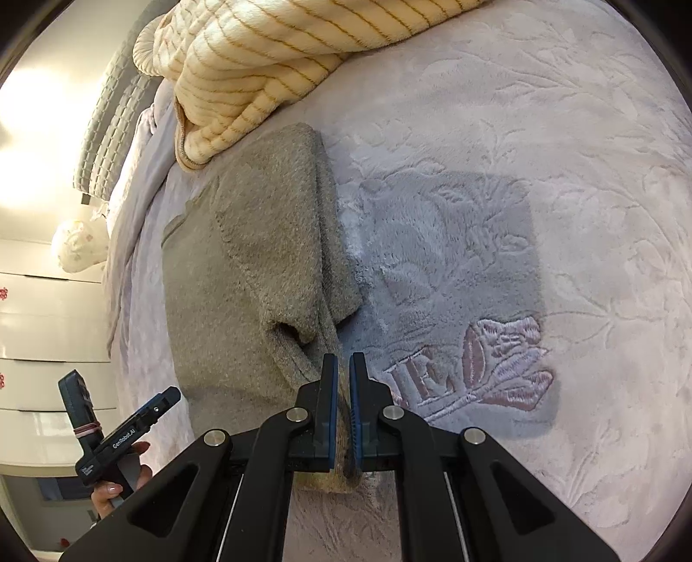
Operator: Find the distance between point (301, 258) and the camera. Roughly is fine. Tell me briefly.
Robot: Roughly 135 mm.
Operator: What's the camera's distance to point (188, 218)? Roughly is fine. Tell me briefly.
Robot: Point (188, 218) sits about 270 mm away.
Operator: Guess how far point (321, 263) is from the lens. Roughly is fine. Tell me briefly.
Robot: It's 133 mm away.
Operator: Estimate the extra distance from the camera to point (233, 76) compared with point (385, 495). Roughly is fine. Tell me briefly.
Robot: About 63 mm further away.
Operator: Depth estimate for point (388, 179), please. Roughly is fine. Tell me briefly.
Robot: Close to 140 mm.
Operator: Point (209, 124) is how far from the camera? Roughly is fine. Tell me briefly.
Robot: The camera is 242 mm from point (209, 124).
